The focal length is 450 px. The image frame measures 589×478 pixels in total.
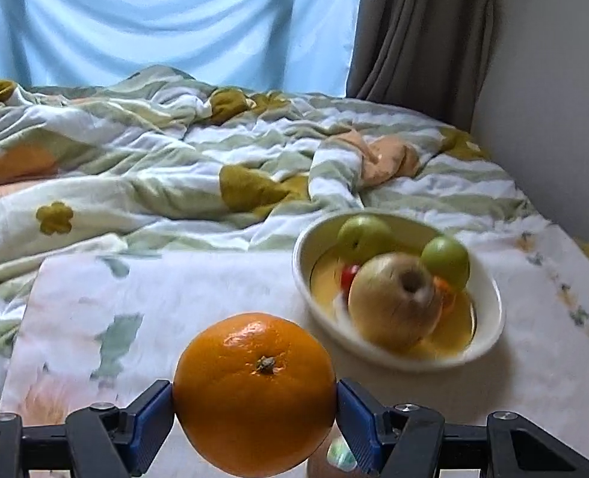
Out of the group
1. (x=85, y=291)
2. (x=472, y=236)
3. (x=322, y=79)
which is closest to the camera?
(x=85, y=291)

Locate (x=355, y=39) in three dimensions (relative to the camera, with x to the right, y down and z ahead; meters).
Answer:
(0.218, -0.692, 1.437)

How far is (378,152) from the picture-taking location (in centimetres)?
104.6

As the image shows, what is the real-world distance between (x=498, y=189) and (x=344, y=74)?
2.717 ft

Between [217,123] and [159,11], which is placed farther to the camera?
[159,11]

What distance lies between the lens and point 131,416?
0.332 feet

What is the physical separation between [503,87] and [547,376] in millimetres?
1201

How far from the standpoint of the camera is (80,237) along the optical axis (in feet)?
2.219

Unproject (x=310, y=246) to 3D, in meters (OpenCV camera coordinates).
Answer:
(0.014, 0.007, 0.408)

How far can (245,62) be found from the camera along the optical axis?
4.871 feet

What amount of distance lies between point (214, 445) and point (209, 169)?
72.4 cm

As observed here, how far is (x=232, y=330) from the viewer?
12.8cm

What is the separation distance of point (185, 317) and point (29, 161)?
62.9cm

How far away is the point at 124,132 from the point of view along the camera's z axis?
0.894m

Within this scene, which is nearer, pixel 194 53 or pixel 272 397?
pixel 272 397

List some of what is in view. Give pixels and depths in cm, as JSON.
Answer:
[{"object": "kiwi", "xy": [324, 475], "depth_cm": 22.8}]

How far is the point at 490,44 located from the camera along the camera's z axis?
1297 millimetres

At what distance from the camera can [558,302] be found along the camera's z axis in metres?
0.443
